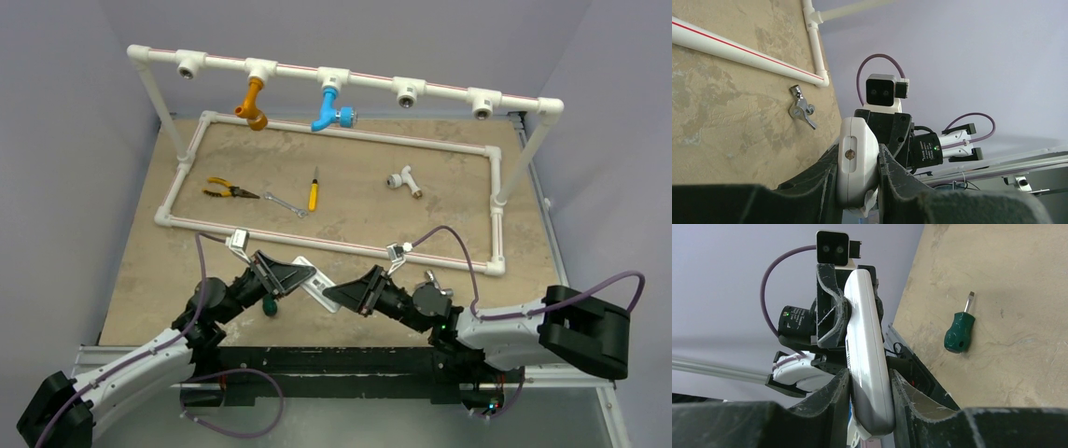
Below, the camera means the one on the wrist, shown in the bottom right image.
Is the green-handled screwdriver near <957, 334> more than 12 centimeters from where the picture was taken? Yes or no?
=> yes
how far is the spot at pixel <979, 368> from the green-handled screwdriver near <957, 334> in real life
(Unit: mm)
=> ~54 millimeters
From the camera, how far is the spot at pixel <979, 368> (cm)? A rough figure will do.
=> ~27 centimeters
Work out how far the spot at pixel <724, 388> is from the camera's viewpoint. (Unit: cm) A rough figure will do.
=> ~75 centimeters
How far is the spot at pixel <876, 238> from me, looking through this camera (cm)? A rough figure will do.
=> ~63 centimeters
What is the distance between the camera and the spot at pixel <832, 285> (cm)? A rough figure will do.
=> ~21 centimeters
